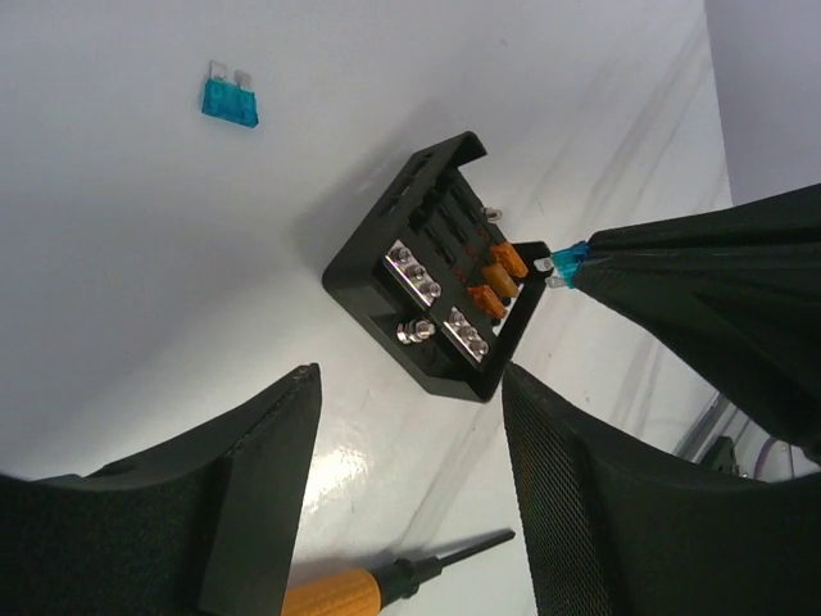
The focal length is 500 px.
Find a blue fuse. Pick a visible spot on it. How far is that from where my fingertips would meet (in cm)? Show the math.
Where the fingertips would meet: pixel (389, 370), depth ≈ 15.0 cm
Blue fuse: pixel (228, 102), depth ≈ 17.5 cm
Ahead = object depth − fingertip depth = 17.5 − 15.0 = 2.5 cm
Right of the fingertips ≈ -5.8 cm
Down from the fingertips ≈ -9.1 cm
Straight-line distance = √(ahead² + right² + down²) = √(2.5² + (-5.8)² + (-9.1)²) = 11.1 cm
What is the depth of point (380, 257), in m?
0.18
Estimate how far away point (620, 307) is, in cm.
16.0
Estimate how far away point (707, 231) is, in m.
0.14
